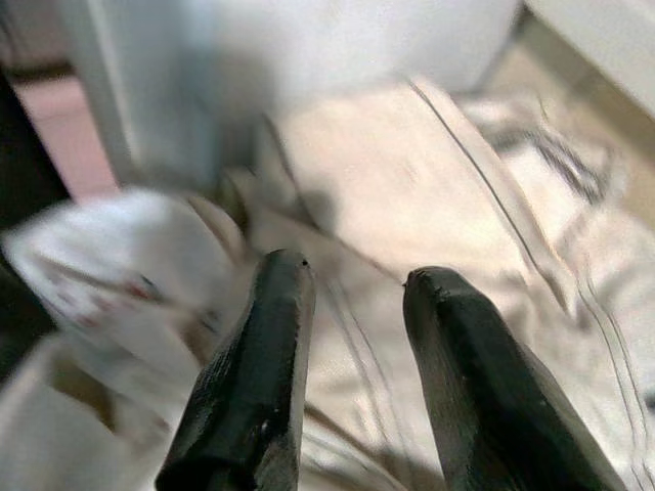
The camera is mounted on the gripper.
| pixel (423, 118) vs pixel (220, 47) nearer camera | pixel (220, 47) |
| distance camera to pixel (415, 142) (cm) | 21.3 |
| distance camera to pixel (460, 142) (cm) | 21.7 |
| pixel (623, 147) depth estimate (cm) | 22.2 |
